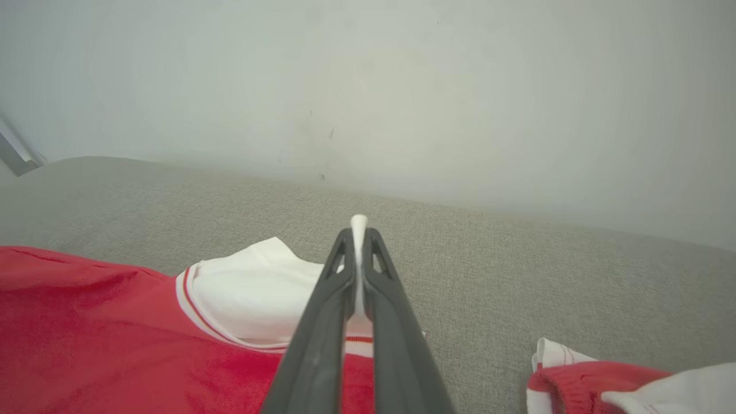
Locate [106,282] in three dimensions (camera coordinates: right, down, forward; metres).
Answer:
(-0.203, 0.059, 0.214)

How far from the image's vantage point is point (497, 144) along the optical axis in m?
0.40

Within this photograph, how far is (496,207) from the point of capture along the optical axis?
462 mm

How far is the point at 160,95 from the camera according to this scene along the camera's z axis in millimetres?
532

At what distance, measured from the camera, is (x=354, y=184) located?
522mm

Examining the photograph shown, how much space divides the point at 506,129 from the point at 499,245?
0.645 feet

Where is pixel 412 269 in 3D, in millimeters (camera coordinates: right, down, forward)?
(39, 54, 242)

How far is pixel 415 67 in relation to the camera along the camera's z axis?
0.38 meters

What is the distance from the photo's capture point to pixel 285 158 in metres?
0.54

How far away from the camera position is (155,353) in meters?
0.18

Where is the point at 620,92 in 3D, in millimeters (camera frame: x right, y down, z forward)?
(298, -134, 323)

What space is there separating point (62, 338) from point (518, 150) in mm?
511

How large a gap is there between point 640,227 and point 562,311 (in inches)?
13.01

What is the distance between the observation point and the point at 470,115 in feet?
1.28

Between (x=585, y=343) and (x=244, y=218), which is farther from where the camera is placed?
(x=244, y=218)

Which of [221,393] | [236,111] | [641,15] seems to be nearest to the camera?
[221,393]

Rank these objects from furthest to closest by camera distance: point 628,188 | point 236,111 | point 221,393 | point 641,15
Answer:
point 236,111 → point 628,188 → point 641,15 → point 221,393

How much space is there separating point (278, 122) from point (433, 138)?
0.866 ft

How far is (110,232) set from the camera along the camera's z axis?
293 mm

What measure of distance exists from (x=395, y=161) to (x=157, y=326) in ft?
1.22

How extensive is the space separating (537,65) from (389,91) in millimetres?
185

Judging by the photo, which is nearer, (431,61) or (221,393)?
(221,393)

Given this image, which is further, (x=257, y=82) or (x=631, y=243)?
(x=257, y=82)
